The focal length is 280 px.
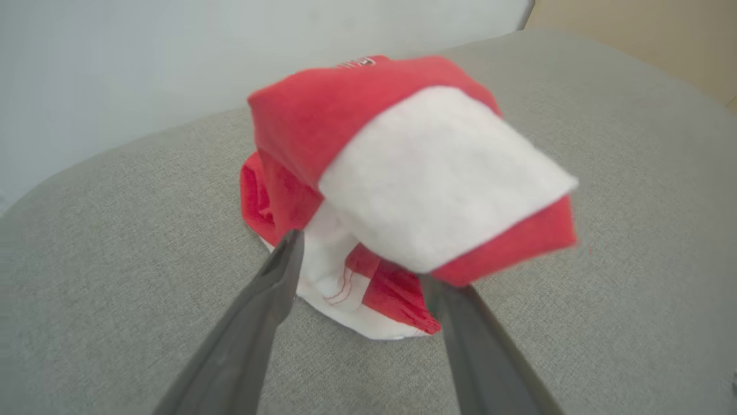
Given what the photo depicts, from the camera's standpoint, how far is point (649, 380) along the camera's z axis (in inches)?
6.86

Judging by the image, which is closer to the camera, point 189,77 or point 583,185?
point 583,185

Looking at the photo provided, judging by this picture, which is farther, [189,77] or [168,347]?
[189,77]

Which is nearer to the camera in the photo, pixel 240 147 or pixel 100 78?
pixel 240 147

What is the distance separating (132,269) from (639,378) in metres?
0.32

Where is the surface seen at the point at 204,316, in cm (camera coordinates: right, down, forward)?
(-8.6, 4.5, 14.5)

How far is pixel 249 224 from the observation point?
17.5 cm

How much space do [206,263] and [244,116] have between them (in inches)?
5.83

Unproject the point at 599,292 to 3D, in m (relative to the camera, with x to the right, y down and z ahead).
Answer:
(0.172, 0.047, 0.208)

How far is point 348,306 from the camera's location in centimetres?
14.4

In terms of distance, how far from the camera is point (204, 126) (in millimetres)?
231

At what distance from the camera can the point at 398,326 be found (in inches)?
5.75

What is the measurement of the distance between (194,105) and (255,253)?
360 mm

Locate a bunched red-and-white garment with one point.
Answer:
(402, 185)

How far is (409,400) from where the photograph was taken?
5.47 inches

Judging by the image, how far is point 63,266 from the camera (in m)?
0.15

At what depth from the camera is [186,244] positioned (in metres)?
0.17

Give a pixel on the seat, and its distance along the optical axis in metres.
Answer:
(116, 260), 0.156 metres

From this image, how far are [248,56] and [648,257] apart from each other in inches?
20.80
